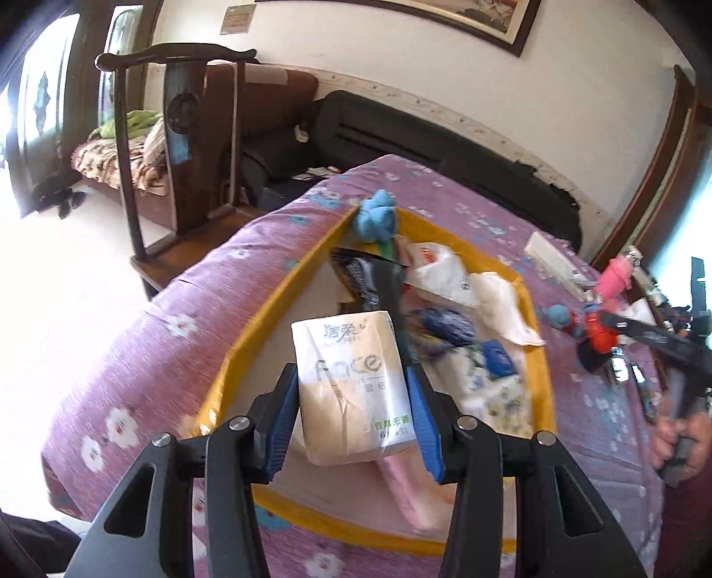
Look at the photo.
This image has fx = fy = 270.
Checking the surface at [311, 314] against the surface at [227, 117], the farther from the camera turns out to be the surface at [227, 117].
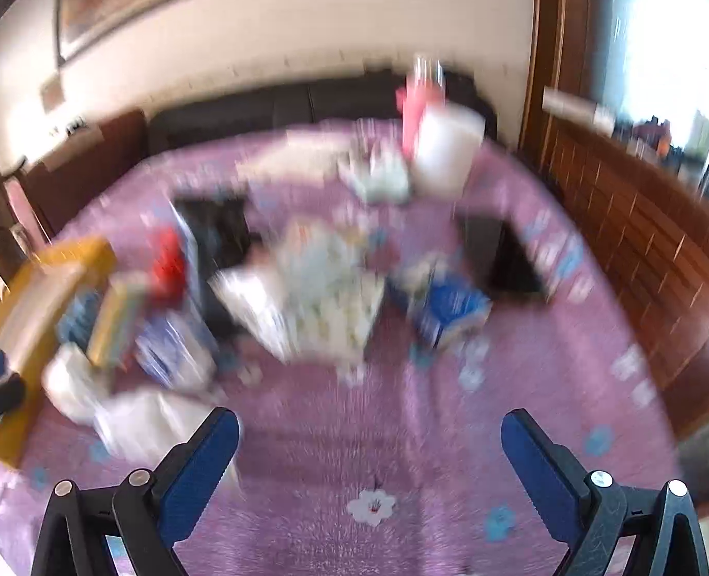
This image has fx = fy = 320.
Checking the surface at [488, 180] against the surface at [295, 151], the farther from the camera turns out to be the surface at [295, 151].
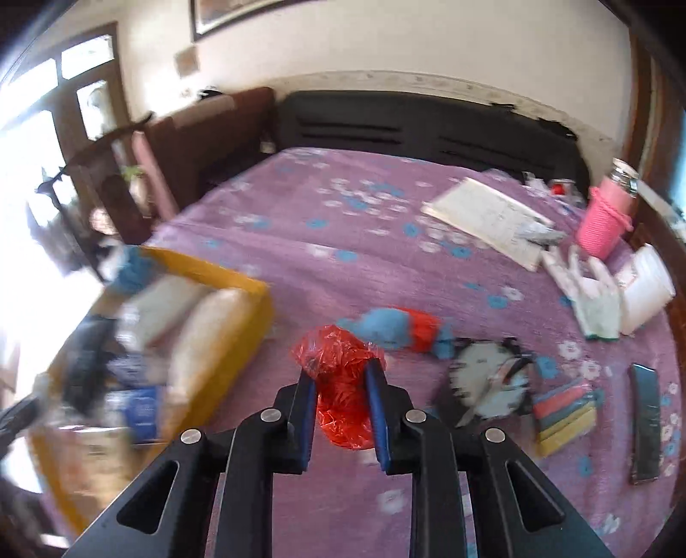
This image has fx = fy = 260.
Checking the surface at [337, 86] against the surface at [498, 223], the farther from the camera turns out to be the surface at [337, 86].
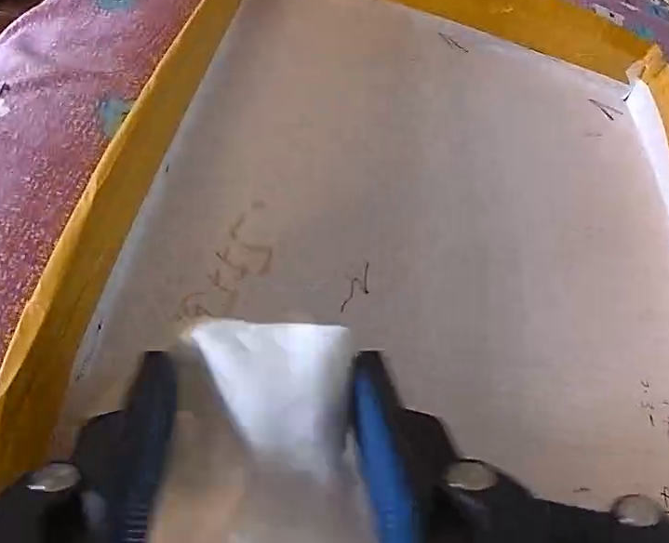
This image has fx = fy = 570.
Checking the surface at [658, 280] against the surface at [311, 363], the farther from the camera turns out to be the surface at [658, 280].
